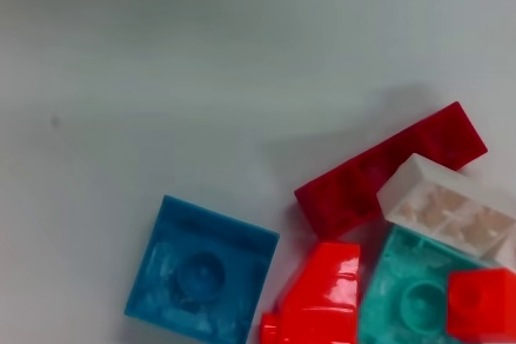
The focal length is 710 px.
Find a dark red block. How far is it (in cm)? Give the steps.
Pixel: (389, 169)
Endpoints: (307, 220), (472, 127)
Apparent size = √((472 - 307)² + (220 - 127)²) = 189 px
Real size ≈ 4.9 cm
Distance = focal length · real size / apparent size = 710 · 4.9 / 189 = 18.4 cm
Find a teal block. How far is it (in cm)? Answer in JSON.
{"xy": [419, 310], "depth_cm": 18.0}
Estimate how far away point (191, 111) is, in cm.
19.7
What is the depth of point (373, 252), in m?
0.190
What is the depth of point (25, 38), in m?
0.200
